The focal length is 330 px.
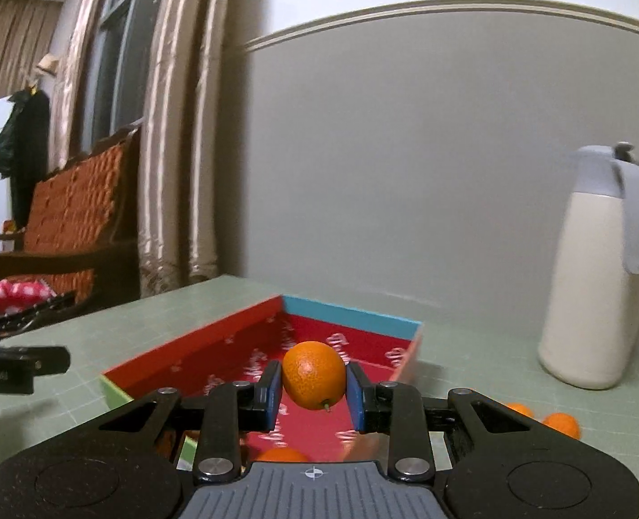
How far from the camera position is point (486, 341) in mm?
412

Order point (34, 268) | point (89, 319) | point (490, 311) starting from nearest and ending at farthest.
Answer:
point (89, 319)
point (490, 311)
point (34, 268)

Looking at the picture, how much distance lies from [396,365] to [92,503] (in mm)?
327

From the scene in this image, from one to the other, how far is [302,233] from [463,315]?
0.333 m

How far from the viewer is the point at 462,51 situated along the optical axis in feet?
1.439

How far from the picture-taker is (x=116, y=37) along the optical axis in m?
1.365

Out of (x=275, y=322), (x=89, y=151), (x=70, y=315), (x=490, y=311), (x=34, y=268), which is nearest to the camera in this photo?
(x=275, y=322)

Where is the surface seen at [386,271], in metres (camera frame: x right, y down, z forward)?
(0.113, 0.020, 0.565)

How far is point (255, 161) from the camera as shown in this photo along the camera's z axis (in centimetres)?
69.4

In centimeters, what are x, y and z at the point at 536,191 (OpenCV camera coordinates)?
(31.7, -10.6, 41.6)

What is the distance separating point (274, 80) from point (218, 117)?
18.0cm

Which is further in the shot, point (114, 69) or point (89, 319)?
point (114, 69)

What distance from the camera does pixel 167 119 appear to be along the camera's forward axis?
0.621 meters

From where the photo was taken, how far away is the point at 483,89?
434 millimetres

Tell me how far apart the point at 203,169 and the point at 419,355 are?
552mm

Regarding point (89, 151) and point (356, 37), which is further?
point (89, 151)

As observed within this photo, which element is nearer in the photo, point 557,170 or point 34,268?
point 557,170

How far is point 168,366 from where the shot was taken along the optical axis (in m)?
0.242

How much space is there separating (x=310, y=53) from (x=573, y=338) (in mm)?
654

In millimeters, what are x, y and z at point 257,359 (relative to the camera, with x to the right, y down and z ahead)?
(-66, 105, 343)

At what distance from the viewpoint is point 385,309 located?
57.2 centimetres

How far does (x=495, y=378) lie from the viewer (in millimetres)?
316

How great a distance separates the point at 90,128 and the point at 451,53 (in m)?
1.925
